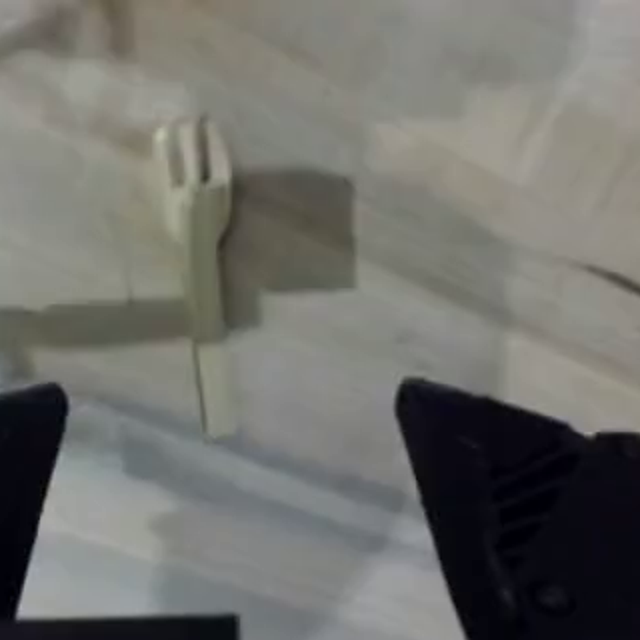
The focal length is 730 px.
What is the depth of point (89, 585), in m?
0.299
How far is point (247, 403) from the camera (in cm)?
27.4
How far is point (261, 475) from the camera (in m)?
0.287
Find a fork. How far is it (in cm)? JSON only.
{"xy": [191, 151], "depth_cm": 23.3}
